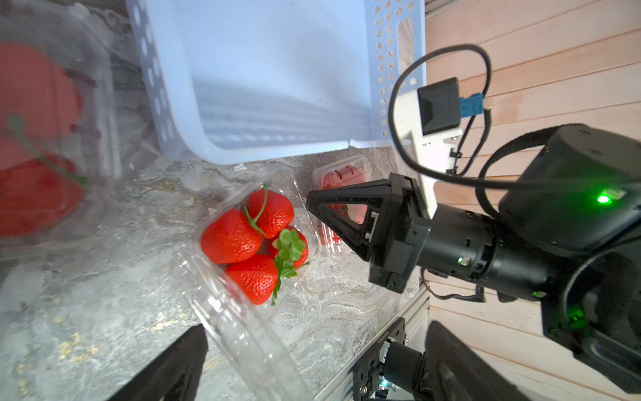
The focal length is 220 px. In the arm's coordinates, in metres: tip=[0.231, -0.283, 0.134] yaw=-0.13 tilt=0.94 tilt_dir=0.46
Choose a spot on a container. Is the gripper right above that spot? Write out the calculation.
Container: at (270, 80)
Where the gripper would land: (198, 275)
Offset right in the picture ~ 0.065 m
Offset up in the picture ~ 0.164 m
Picture right, in the arm's axes = (cos(yaw), sin(yaw)) = (cos(-0.13), sin(-0.13)) = (0.992, -0.130)
Picture up, in the arm's axes = (-sin(yaw), cos(yaw)) = (0.130, 0.992)
Move = offset right * picture right + offset up * picture up = 0.065 * (0.992, -0.130) + 0.164 * (0.130, 0.992) = (0.086, 0.154) m
Goal = tip + move = (0.231, -0.283) + (0.086, 0.154) = (0.317, -0.129) m
Distance to move = sqrt(0.086**2 + 0.154**2) = 0.176 m
Lined up (within 0.02 m)? 0.176 >= 0.02, so no
